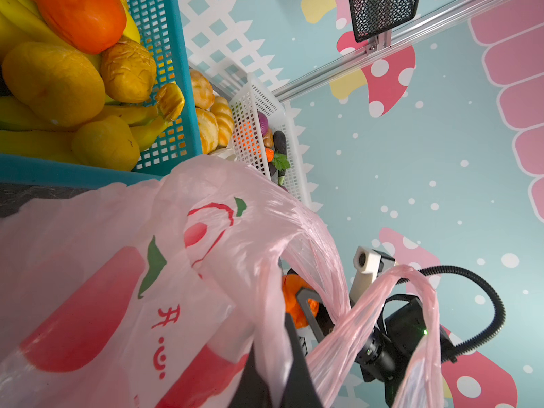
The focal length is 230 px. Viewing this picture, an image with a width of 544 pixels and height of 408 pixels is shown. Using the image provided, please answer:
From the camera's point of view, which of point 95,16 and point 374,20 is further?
point 374,20

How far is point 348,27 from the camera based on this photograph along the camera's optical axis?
561 millimetres

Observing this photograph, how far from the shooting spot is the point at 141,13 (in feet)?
1.096

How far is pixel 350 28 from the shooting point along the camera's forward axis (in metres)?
0.565

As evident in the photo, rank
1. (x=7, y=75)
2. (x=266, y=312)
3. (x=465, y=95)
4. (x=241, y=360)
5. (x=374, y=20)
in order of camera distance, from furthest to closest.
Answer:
1. (x=465, y=95)
2. (x=374, y=20)
3. (x=7, y=75)
4. (x=241, y=360)
5. (x=266, y=312)

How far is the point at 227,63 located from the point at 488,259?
2.584 ft

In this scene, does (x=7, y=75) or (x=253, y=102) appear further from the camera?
(x=253, y=102)

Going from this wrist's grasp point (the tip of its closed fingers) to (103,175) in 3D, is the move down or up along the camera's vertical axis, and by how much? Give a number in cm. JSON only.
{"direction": "up", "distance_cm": 7.0}

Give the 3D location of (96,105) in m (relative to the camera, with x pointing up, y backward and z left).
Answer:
(0.091, -0.223, 0.172)

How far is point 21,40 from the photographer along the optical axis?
203mm

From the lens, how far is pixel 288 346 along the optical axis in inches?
2.96

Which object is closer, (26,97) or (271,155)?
(26,97)

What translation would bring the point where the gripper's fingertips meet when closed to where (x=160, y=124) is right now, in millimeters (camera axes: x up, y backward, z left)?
(143, -194, 142)

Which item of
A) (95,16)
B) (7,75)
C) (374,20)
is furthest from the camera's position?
(374,20)

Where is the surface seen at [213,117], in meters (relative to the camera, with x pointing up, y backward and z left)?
(0.177, -0.491, 0.126)

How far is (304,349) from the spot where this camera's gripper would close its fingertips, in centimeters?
47.3

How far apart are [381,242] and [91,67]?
677 millimetres

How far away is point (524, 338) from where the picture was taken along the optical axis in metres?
0.514

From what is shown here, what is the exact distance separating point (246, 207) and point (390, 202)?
0.598 m

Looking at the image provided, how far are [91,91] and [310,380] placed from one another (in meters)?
0.274

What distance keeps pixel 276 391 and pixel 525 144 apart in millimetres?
760

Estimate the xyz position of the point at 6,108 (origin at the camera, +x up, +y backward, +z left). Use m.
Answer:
(0.076, -0.196, 0.227)

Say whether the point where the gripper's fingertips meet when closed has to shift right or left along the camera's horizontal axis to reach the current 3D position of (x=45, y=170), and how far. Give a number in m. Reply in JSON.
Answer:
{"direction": "left", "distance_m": 0.154}

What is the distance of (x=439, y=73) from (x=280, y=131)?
0.449 m

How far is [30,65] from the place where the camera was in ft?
0.605

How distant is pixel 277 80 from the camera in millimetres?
702

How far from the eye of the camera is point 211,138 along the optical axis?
447 millimetres
